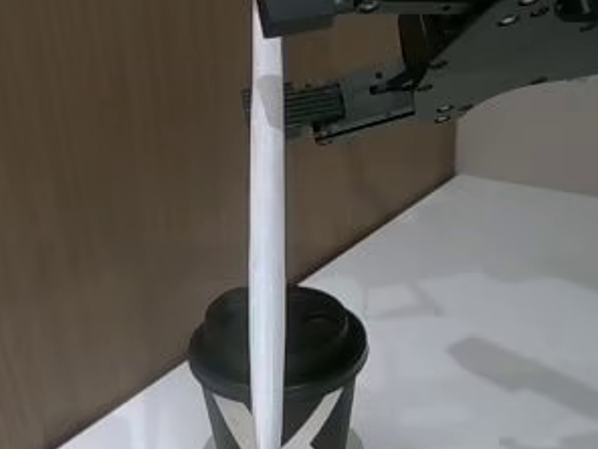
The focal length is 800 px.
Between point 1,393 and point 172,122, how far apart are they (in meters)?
0.200

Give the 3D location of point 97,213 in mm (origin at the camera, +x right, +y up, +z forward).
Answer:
(-121, 6, 474)

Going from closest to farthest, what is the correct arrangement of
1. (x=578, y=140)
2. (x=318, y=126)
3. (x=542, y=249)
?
(x=318, y=126) < (x=542, y=249) < (x=578, y=140)

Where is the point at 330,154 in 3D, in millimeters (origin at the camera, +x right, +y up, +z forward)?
(25, 57, 683)

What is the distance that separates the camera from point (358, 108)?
0.287 meters

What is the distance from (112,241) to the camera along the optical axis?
0.489m

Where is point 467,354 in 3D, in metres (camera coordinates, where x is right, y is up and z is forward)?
(0.118, -0.092, 0.563)

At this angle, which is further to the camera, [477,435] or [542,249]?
[542,249]

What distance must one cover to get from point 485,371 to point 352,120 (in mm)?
308

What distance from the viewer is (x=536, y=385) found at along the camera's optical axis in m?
0.527

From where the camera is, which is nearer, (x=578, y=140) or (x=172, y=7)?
(x=172, y=7)

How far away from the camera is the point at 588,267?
2.264 feet

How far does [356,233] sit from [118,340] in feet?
0.994

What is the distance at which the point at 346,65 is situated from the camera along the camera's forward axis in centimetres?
67.5

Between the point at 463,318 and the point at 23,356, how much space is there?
331 millimetres

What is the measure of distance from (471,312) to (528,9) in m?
0.425

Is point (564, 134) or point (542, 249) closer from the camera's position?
point (542, 249)

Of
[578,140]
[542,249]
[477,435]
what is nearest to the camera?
[477,435]

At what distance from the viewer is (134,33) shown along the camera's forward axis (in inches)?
18.61

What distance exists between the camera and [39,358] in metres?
0.456

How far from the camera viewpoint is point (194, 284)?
1.851ft

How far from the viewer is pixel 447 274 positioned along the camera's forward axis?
687 mm

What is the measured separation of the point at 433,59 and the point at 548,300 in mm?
437
